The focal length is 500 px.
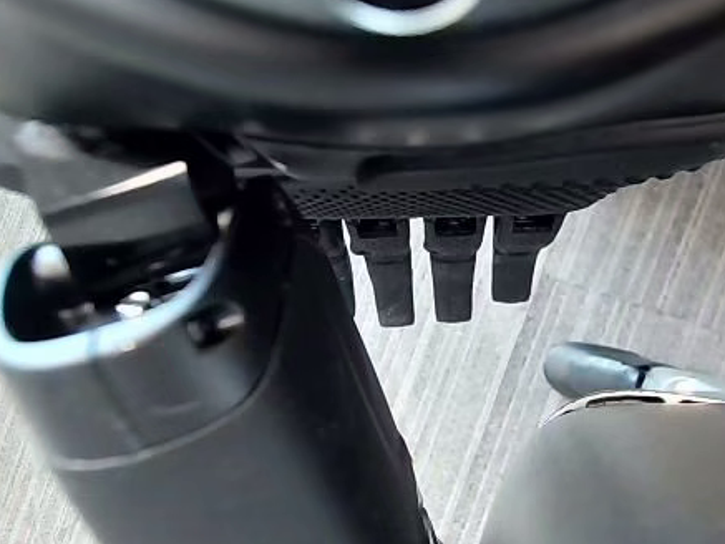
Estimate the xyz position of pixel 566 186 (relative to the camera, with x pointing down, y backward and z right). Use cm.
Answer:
(-1.5, -8.6, 3.7)

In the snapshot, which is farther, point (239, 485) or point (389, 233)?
point (389, 233)

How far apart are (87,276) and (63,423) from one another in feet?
0.054

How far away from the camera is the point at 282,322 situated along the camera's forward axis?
0.062 meters

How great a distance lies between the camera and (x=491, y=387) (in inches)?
22.65

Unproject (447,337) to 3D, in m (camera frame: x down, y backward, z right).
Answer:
(0.080, -0.602, 0.104)

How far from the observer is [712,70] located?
2.05 inches

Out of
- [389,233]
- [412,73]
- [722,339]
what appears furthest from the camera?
[722,339]

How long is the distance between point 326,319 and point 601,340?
0.534 metres

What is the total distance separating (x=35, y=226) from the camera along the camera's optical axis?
3.108 ft

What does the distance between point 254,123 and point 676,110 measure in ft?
0.166

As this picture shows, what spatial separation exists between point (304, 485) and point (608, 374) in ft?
1.556

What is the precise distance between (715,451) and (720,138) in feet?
0.226

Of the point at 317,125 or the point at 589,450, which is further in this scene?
the point at 589,450

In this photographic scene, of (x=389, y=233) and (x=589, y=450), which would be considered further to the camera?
(x=389, y=233)

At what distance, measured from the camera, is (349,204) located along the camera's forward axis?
10.1 cm

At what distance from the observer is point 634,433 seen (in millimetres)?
110

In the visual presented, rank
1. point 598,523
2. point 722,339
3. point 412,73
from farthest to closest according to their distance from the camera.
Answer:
1. point 722,339
2. point 598,523
3. point 412,73

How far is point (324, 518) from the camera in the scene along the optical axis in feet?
0.225

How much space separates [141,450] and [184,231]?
0.024m

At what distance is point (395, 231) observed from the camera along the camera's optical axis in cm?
15.1

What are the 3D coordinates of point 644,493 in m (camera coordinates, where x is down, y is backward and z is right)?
(0.042, -0.091, 0.054)

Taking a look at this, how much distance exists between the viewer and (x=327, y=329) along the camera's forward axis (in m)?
0.070
